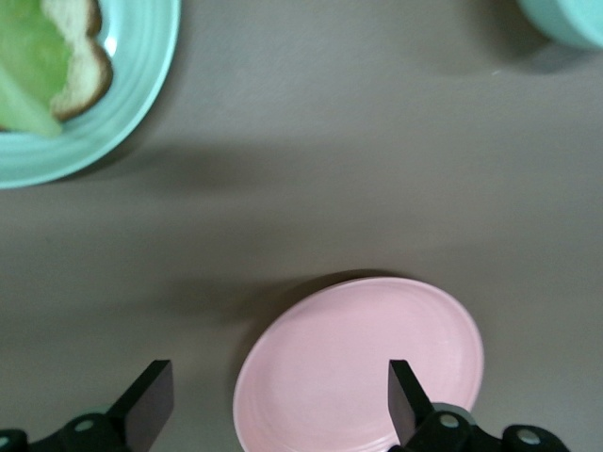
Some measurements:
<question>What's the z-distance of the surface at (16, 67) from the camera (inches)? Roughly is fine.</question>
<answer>about 7 inches</answer>
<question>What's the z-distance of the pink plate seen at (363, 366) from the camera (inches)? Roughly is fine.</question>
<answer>about 12 inches</answer>
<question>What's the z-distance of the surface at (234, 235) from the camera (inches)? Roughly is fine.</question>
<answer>about 10 inches</answer>
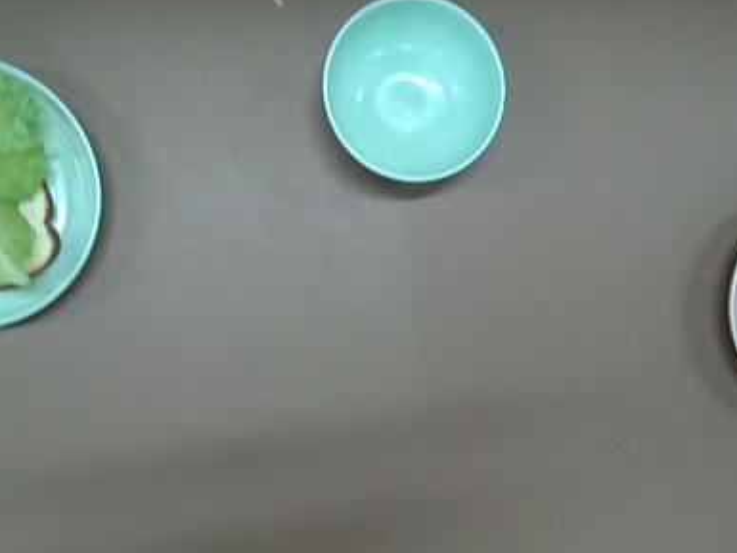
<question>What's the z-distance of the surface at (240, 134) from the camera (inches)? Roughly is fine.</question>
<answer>about 23 inches</answer>
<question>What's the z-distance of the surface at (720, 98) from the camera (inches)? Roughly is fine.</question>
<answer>about 25 inches</answer>
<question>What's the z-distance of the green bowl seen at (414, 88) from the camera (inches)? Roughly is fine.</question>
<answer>about 24 inches</answer>
